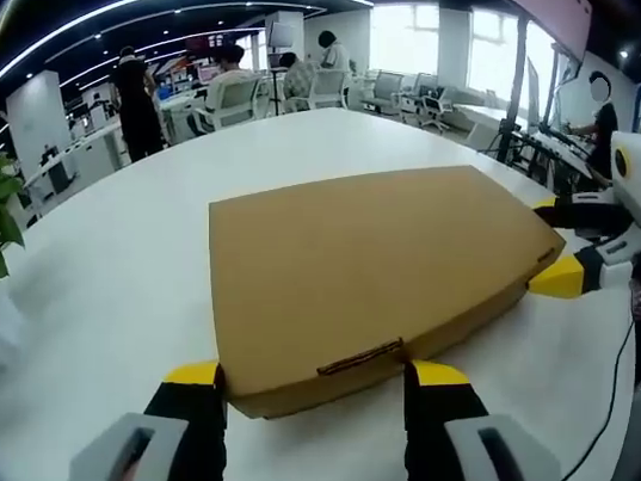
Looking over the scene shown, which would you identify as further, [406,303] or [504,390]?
[504,390]

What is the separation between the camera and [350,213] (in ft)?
0.565

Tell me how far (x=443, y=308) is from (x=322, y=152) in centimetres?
47.2

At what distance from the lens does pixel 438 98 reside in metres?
3.347

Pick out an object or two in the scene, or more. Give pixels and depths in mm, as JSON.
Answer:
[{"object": "flat brown shoe box", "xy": [376, 273], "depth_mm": 132}, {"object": "round white tabletop", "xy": [119, 285], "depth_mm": 236}]

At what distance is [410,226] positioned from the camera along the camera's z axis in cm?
16.4

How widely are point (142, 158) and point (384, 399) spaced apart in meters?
2.638

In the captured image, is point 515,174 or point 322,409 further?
point 515,174

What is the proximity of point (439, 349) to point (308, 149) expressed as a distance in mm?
494

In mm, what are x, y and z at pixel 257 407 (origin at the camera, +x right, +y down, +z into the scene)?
(-30, 79, 98)

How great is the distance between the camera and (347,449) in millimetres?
128

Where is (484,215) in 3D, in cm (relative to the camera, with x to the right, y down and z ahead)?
(13.7, -2.3, 17.9)

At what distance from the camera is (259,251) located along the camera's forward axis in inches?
5.66

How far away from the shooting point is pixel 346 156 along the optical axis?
50.2cm

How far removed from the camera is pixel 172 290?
235mm

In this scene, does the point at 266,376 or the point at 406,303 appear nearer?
the point at 266,376

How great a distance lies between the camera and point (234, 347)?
0.328 feet

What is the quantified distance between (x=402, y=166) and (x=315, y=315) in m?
0.440
